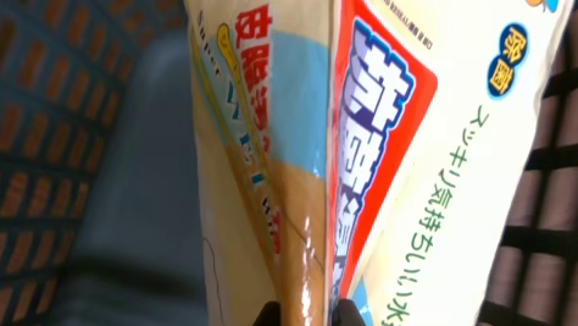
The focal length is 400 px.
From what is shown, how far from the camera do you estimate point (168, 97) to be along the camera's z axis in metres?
0.333

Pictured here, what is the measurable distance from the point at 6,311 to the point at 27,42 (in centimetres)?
16.9

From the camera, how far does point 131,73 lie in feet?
1.040

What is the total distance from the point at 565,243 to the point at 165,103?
290 millimetres

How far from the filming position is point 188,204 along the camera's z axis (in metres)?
0.325

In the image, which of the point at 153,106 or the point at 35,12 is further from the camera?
the point at 153,106

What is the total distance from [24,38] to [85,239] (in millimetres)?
162

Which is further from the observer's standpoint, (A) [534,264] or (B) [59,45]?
(B) [59,45]

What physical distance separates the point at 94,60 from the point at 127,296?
18.1 centimetres

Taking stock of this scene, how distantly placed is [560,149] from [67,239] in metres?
0.315

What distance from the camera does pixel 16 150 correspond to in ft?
0.725

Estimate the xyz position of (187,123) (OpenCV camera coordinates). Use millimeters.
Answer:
(-84, -32, 332)

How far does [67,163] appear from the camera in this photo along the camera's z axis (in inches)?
10.62

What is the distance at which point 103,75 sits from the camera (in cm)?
28.0

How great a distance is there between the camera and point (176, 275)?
319 mm

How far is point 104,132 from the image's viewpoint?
0.993ft

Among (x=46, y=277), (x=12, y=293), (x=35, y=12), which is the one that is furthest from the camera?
(x=46, y=277)

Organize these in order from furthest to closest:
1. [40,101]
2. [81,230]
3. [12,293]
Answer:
[81,230] > [12,293] > [40,101]

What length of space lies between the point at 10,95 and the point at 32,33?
0.034 metres

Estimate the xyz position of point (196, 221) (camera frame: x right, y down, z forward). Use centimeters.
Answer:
(-7.5, 4.8, 32.5)

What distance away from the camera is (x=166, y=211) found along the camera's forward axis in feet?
1.062

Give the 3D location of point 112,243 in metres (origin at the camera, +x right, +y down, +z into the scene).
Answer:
(-0.141, 0.065, 0.317)

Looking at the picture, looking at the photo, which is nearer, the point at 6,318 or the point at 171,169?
the point at 6,318
